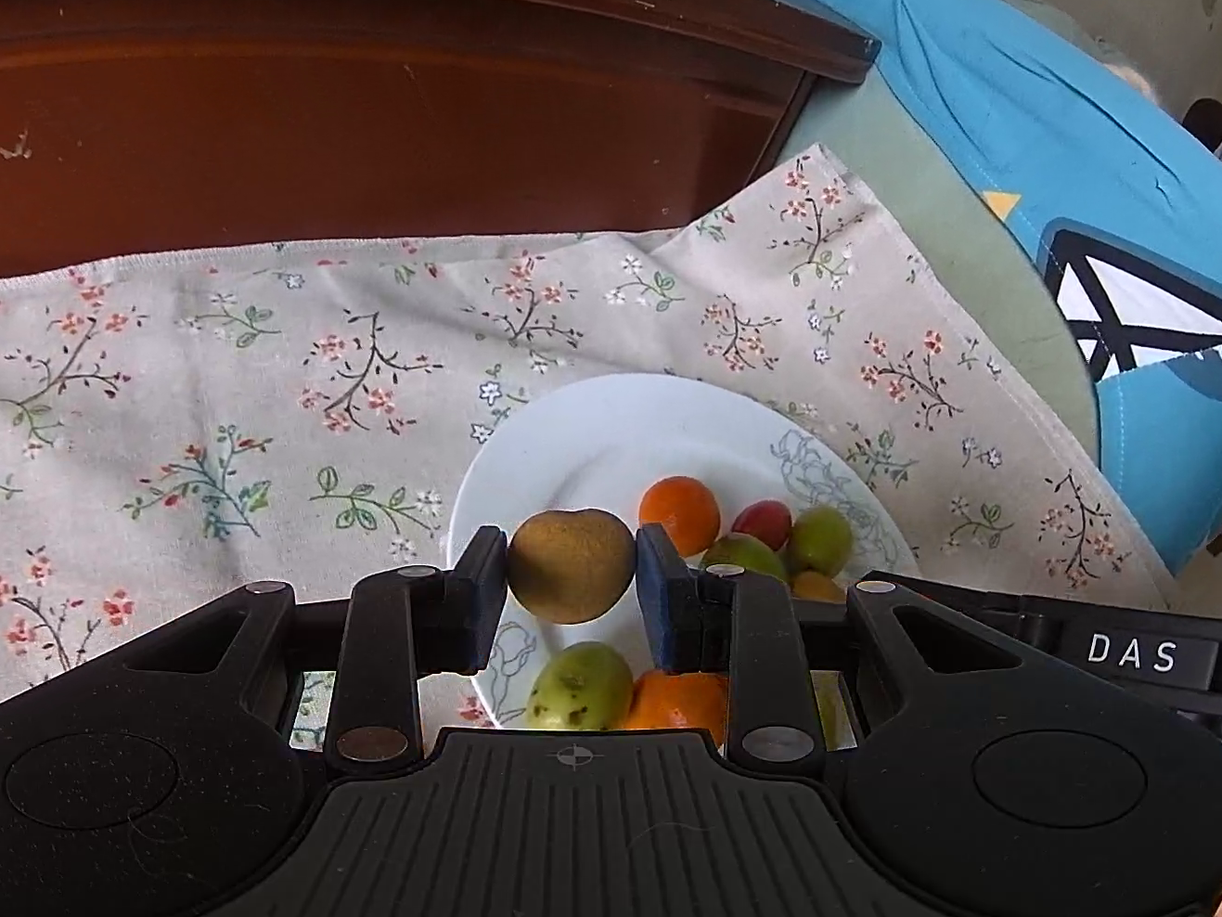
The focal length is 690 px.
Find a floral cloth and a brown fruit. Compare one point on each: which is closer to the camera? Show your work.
Floral cloth: pixel (67, 460), depth ≈ 19.0 cm
Brown fruit: pixel (572, 565), depth ≈ 14.2 cm
Compare the depths: 14.2 < 19.0
Answer: brown fruit
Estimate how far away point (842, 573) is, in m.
0.272
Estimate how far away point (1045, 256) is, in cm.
26.0
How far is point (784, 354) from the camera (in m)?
0.369
